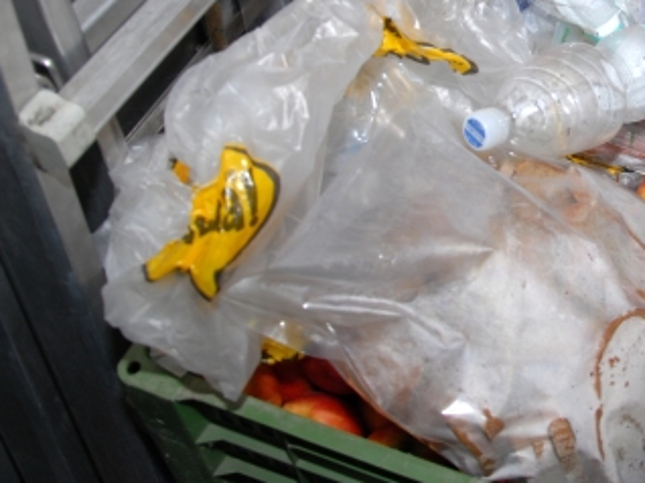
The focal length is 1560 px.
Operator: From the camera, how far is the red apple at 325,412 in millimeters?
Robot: About 1187 millimeters.
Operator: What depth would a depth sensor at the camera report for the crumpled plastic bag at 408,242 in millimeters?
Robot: About 1101 millimeters.
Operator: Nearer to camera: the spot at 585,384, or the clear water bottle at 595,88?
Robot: The spot at 585,384.
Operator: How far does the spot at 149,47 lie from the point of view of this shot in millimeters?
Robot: About 1049 millimeters.
